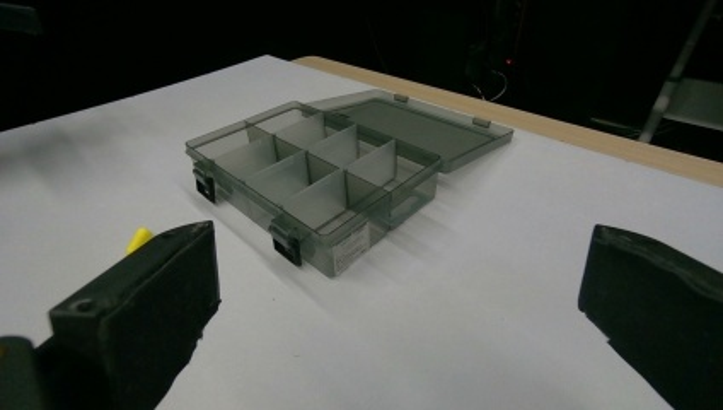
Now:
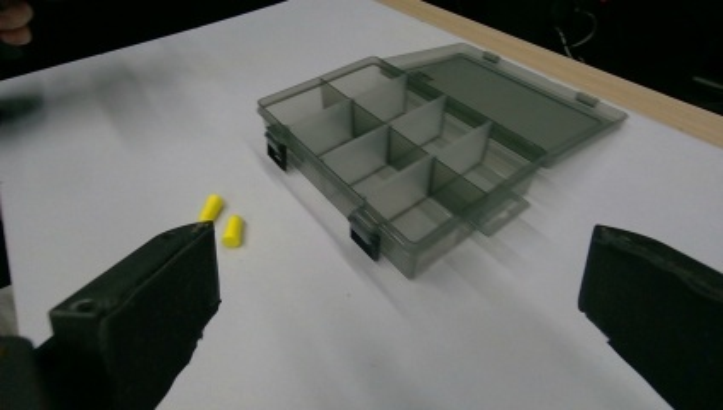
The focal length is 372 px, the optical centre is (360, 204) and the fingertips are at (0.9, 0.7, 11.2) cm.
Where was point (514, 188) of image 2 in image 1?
[415, 188]
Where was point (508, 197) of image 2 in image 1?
[411, 195]
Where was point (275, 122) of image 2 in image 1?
[202, 158]
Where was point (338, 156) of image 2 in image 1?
[259, 179]
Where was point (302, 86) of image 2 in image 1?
[228, 128]
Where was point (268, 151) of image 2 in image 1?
[197, 186]
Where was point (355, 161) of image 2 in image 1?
[277, 184]
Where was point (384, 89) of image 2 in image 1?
[302, 125]
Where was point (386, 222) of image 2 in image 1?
[300, 223]
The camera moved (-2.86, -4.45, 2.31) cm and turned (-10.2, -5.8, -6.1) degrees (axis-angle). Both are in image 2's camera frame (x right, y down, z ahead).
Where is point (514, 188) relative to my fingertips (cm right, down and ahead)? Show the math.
Match in image 1: (415, 188)
Lens distortion: small
With the camera's turn undone = (415, 188) rotated by (10.2, 5.8, 6.1) degrees = (461, 128)
Disparity in y = 128 - 188 = -60 px
Pixels from centre = 128 - 204 = -76 px
Depth = (focal length * move down - pixels from centre * move ahead) / disparity = (372 * (-4.45) - (-76) * 2.31) / (-60) = (-1655.4 - (-175.56)) / (-60) = -1479.84 / (-60) = 24.7 cm
Right of the camera = (x - centre x) * depth / focal length = (514 - 360) * 24.7 / 372 = 10.2 cm
Down from the camera = (y - centre y) * depth / focal length = (188 - 204) * 24.7 / 372 = -1.1 cm
Offset = (right, down, depth) - fingertips = (10.2, -1.1, 24.7) - (0.9, 0.7, 11.2) = (9.3, -1.8, 13.5) cm
Is that point where the fingertips would close? no
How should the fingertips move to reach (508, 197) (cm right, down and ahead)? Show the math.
Match in image 1: (411, 195)
Lens distortion: small
With the camera's turn undone = (411, 195) rotated by (10.2, 5.8, 6.1) degrees = (456, 135)
Disparity in y = 135 - 197 = -62 px
Pixels from centre = 135 - 204 = -69 px
Depth = (focal length * move down - pixels from centre * move ahead) / disparity = (372 * (-4.45) - (-69) * 2.31) / (-62) = (-1655.4 - (-159.39)) / (-62) = -1496.01 / (-62) = 24.1 cm
Right of the camera = (x - centre x) * depth / focal length = (508 - 360) * 24.1 / 372 = 9.6 cm
Down from the camera = (y - centre y) * depth / focal length = (197 - 204) * 24.1 / 372 = -0.5 cm
Offset = (right, down, depth) - fingertips = (9.6, -0.5, 24.1) - (0.9, 0.7, 11.2) = (8.7, -1.2, 12.9) cm
Is that point where the fingertips would close? no
